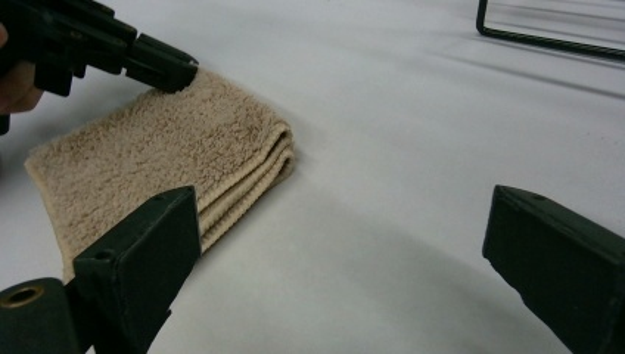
Prompt: how far apart the towel located at column 154, row 158 and the spot at column 186, row 326
Give it in m. Round it. Just the number.
Response: 0.09

Prompt: What's the depth of the spot at column 183, row 84 in this frame? Give it in m. Round it. Just the number.
Response: 0.21

Prompt: Give me the range from the camera to the spot at column 186, row 326. Give it in m. Round it. Just the number.
Response: 0.14

Prompt: Can you tell how far the towel located at column 154, row 158 is from the camera? Give it in m. Round it. Just the number.
Response: 0.18

Prompt: Please identify which of the spot at column 213, row 295 and the spot at column 531, row 317 is nearest the camera.
Response: spot at column 531, row 317

Prompt: depth check: the spot at column 512, row 167 vs the spot at column 108, row 151, which is farther
Response: spot at column 108, row 151

